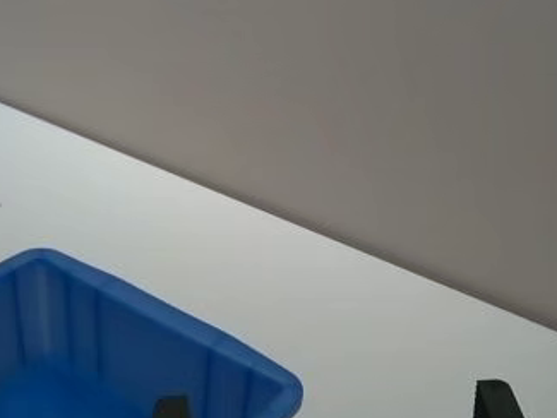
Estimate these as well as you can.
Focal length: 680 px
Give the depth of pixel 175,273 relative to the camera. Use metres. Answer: 0.487 m.
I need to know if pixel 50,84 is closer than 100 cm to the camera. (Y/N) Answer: Y.
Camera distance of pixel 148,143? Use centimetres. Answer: 63.7 cm.
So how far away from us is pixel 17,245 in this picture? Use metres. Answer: 0.498 m.
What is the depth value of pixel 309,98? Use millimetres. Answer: 526 mm.
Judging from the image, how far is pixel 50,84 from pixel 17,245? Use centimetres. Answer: 23.7 cm.
